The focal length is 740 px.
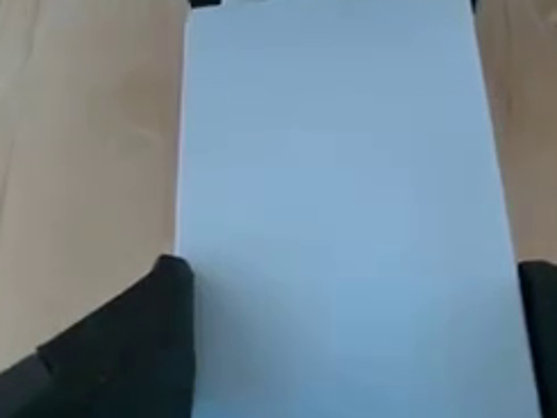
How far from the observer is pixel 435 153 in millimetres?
111

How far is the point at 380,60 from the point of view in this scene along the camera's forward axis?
0.120 meters

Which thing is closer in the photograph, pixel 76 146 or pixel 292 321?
pixel 292 321

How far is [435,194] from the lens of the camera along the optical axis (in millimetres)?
108

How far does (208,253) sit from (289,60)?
0.036 meters

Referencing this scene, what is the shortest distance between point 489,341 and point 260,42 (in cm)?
6.2

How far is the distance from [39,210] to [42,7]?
0.212 feet

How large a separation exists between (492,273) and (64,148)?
120mm

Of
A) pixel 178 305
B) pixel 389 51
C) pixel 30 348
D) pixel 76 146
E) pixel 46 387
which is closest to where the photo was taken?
pixel 46 387

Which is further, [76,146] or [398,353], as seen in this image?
[76,146]

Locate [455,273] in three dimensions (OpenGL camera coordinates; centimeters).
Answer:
(2.5, -0.9, -10.3)

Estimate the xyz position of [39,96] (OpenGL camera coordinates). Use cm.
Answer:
(-6.3, 3.0, -19.3)

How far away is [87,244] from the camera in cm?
17.2

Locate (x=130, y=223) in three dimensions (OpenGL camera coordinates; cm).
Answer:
(-3.4, -0.3, -17.3)

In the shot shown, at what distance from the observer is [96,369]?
0.232 feet

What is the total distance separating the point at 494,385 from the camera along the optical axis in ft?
0.317

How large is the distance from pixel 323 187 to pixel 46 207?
0.092m

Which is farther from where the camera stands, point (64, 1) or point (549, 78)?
point (64, 1)

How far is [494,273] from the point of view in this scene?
10.2 cm

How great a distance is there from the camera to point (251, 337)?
10.4 cm

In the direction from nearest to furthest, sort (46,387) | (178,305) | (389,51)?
(46,387), (178,305), (389,51)

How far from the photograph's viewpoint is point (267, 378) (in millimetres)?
102

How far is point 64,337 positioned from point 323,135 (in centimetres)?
5.4
